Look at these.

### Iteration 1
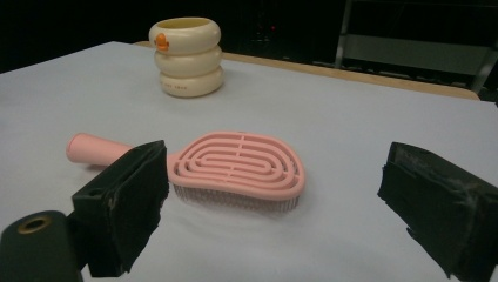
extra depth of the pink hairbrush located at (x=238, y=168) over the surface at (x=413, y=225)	135 millimetres
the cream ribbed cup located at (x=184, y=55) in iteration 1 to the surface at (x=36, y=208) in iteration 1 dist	239 millimetres

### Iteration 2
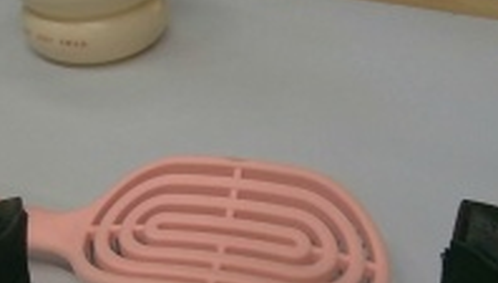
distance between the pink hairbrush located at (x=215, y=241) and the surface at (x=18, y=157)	142 millimetres
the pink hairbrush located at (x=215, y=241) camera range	198 millimetres
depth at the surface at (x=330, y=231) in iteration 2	211 millimetres

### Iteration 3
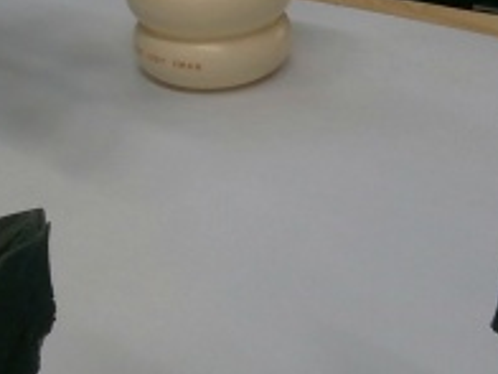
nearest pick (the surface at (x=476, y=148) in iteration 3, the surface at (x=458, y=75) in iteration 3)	The surface at (x=476, y=148) in iteration 3

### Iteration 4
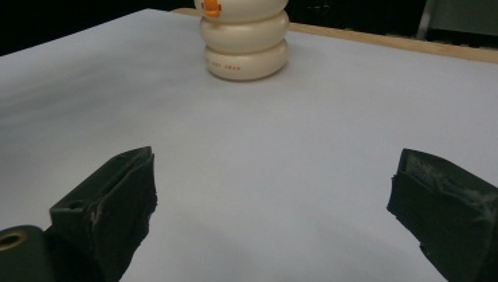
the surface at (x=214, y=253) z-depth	171 millimetres
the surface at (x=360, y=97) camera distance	294 millimetres

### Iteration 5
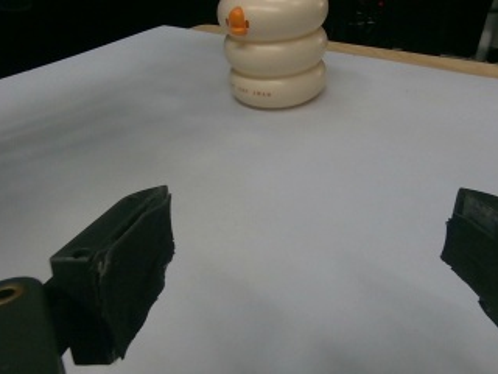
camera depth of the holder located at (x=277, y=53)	295 millimetres
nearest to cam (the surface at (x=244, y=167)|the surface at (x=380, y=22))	The surface at (x=244, y=167)
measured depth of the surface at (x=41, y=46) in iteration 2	355 millimetres

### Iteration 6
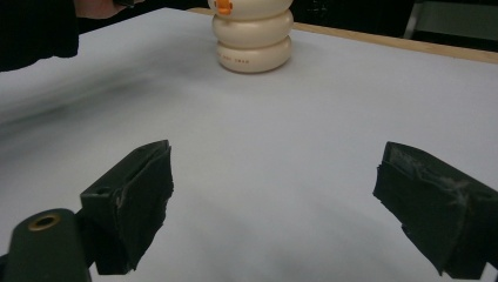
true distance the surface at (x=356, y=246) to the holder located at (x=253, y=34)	237 millimetres
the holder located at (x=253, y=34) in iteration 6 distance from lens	289 millimetres
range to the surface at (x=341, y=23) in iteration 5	1556 millimetres
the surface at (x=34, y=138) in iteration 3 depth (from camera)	302 millimetres
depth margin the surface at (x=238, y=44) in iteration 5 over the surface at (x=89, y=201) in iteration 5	47 millimetres
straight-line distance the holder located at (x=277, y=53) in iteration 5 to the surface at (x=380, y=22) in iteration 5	1707 millimetres
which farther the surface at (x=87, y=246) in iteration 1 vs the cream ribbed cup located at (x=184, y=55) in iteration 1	The cream ribbed cup located at (x=184, y=55) in iteration 1
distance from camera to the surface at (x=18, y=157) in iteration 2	283 millimetres
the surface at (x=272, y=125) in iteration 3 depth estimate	308 millimetres
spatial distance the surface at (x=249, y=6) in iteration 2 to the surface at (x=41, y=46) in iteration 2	167 millimetres
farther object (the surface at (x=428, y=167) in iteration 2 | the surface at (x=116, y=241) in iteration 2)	The surface at (x=428, y=167) in iteration 2
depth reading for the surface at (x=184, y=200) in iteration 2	214 millimetres
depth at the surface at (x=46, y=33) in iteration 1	655 millimetres
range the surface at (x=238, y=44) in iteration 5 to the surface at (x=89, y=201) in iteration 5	182 millimetres
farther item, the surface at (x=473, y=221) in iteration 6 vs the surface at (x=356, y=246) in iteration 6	The surface at (x=356, y=246) in iteration 6
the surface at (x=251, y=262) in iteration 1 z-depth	179 millimetres
